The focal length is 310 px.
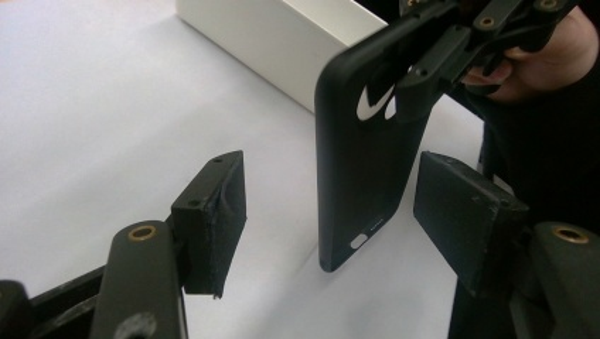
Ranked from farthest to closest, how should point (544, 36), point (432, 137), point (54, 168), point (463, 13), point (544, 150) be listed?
point (432, 137) → point (544, 150) → point (54, 168) → point (463, 13) → point (544, 36)

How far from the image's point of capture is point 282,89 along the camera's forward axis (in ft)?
1.15

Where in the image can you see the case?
(361, 170)

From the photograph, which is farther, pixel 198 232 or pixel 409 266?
pixel 409 266

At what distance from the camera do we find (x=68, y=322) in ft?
0.18

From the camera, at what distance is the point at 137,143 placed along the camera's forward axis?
25.4 centimetres

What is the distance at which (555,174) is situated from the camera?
25.1 centimetres

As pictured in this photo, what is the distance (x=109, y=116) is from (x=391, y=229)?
0.27m

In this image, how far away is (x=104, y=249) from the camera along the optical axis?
0.660ft

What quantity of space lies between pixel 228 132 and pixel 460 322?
27.4cm

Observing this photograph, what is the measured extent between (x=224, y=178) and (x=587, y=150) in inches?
10.90

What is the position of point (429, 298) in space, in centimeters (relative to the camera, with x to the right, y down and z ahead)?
(11.5, 11.5, 27.1)

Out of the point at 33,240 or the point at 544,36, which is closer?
the point at 544,36

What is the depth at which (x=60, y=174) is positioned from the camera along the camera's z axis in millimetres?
218

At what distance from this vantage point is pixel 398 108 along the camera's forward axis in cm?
13.1

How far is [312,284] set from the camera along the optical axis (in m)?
0.24

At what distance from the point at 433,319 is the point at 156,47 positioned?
0.38 metres

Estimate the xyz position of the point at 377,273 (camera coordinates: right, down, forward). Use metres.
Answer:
(0.067, 0.090, 0.266)
